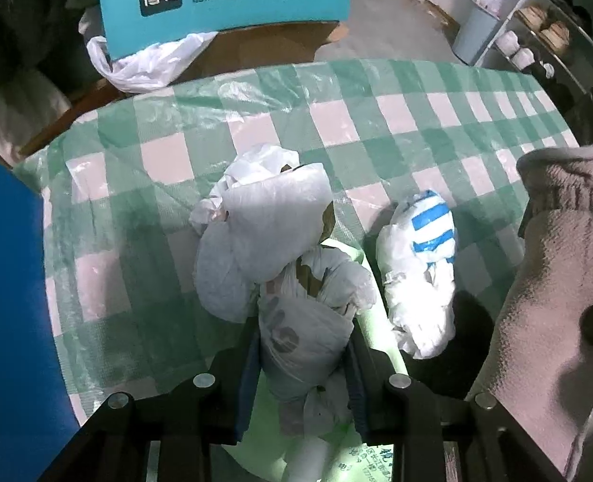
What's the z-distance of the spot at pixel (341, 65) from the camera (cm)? 20 cm
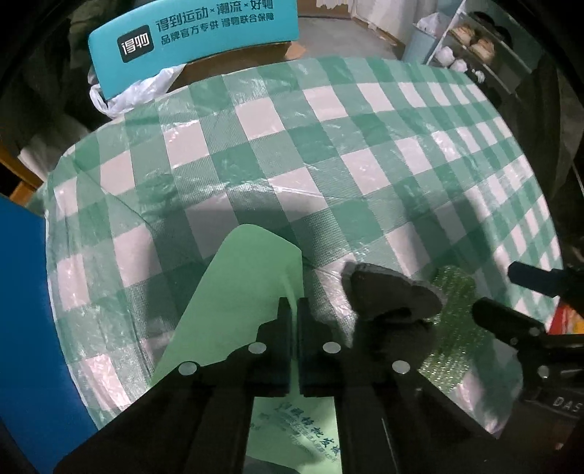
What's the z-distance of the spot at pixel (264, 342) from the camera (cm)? 8 cm
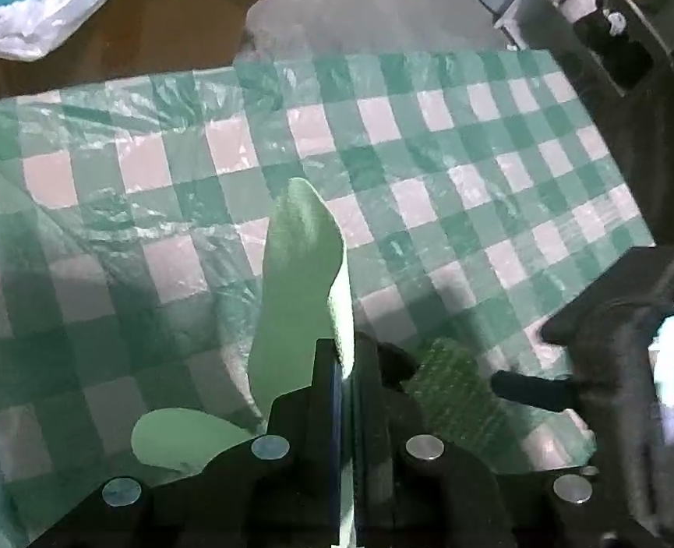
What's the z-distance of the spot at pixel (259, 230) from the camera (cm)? 29 cm
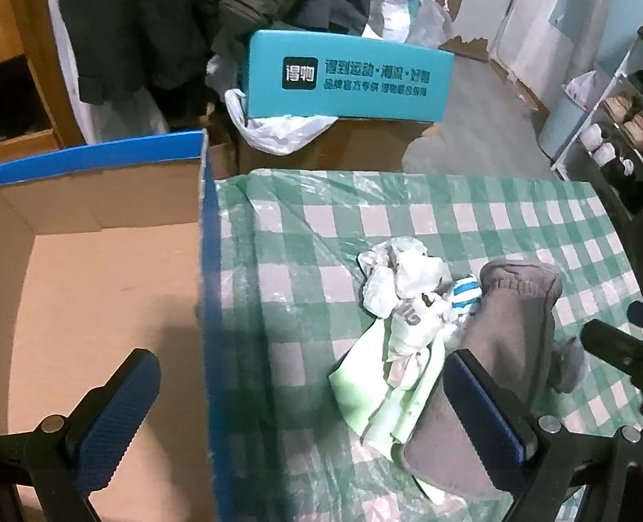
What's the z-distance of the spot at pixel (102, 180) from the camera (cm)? 23 cm
